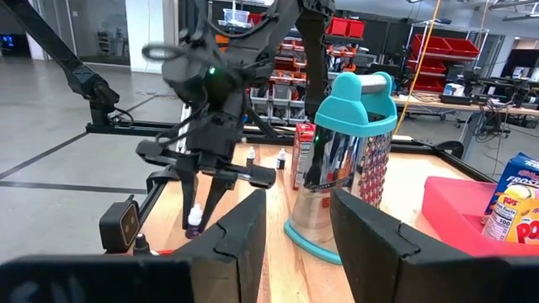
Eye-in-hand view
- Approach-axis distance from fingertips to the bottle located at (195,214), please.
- 203 millimetres
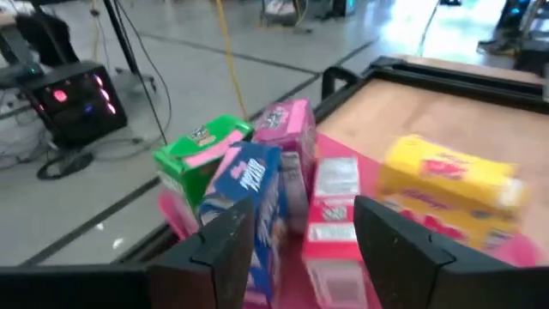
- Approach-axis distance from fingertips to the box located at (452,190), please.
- 58 millimetres
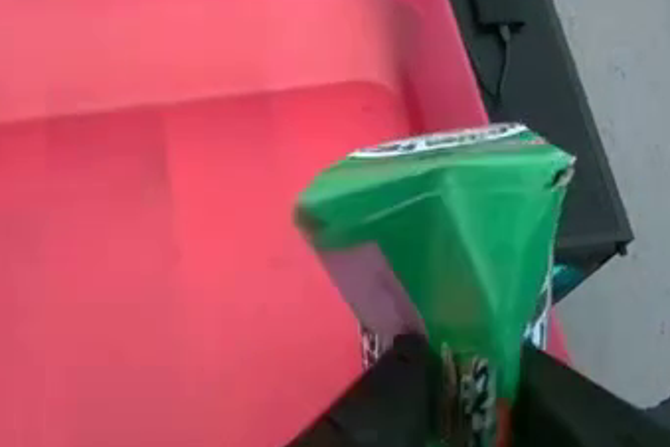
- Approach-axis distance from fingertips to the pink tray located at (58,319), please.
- 124 millimetres
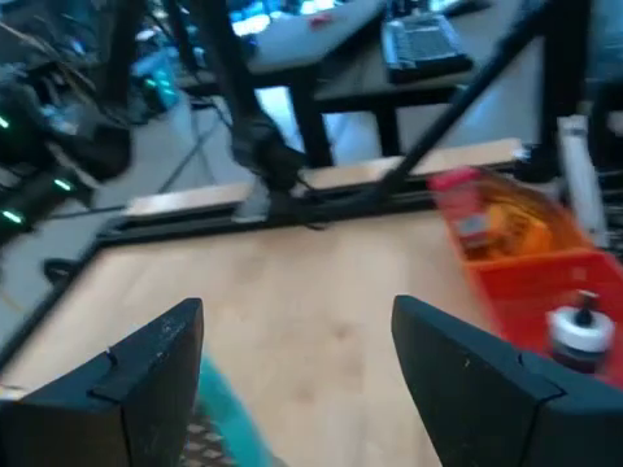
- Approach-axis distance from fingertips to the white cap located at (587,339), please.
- 137 millimetres
